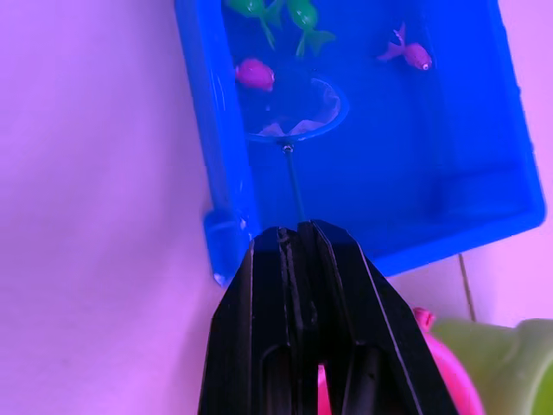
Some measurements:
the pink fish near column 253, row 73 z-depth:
19.8 cm.
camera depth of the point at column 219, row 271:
19.0 cm.
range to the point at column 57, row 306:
16.4 cm.
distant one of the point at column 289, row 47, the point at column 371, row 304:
The point at column 289, row 47.
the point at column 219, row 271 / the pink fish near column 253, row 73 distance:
11.6 cm.
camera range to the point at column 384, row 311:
6.1 cm.
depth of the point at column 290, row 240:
8.0 cm.
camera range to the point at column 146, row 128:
18.8 cm.
